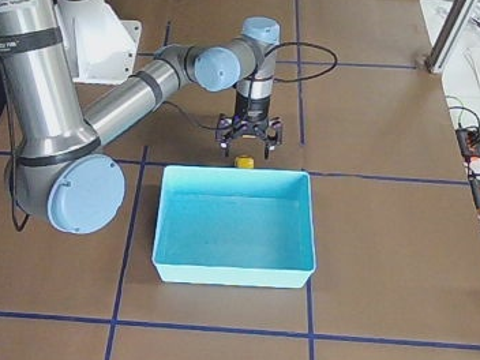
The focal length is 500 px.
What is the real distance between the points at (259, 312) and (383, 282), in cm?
27.7
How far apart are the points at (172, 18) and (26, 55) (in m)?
1.014
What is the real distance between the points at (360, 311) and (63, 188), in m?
0.676
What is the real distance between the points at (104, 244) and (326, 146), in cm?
60.4
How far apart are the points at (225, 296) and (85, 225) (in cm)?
44.4
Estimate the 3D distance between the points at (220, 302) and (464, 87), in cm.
106.9
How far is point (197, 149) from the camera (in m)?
1.279
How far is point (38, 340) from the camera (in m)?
1.003
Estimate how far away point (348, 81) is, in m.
1.421
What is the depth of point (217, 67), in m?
0.905
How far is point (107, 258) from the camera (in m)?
1.106
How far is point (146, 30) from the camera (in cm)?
154.6
